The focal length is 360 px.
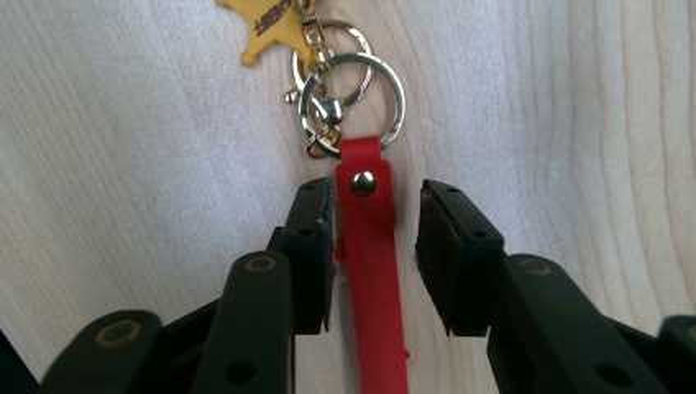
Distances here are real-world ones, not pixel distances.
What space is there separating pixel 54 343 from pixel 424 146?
0.150 m

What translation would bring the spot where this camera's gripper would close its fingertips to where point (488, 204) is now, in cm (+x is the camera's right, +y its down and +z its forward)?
(3.7, -0.4, 0.5)

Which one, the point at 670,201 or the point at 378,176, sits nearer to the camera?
the point at 378,176

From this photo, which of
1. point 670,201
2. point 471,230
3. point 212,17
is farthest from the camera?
point 670,201

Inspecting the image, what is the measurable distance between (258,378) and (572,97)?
0.114 metres

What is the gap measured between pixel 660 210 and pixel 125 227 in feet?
0.589

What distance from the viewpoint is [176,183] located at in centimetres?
11.3

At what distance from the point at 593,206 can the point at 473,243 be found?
7.5 centimetres

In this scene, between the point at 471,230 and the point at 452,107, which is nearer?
the point at 471,230

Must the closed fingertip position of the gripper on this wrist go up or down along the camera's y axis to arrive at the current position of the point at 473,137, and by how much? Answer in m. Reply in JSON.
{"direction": "up", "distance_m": 0.025}

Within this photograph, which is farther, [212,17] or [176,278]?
[176,278]

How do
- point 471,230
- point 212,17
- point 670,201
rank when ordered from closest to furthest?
point 471,230, point 212,17, point 670,201

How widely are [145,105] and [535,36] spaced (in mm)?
116

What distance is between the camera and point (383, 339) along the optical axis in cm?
10.2

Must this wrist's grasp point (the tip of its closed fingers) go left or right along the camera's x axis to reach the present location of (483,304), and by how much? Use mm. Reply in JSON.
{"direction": "right", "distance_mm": 20}

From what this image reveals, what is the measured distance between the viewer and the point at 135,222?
117mm

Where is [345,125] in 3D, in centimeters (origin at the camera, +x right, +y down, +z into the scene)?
(-0.1, -2.1, 10.8)

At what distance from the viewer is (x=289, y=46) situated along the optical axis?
10.0 centimetres

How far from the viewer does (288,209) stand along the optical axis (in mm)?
116

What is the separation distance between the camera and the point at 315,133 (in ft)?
0.353

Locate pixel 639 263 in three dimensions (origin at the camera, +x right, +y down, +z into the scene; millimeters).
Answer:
(104, 24, 126)

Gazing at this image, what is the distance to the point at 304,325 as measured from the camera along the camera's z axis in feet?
0.248

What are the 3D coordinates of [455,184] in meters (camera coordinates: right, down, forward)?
(0.035, -0.004, 0.115)

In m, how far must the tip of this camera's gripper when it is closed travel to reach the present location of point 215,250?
0.055

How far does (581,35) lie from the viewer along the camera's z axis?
102mm

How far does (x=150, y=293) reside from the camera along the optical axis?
0.408 feet

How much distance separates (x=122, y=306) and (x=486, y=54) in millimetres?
146
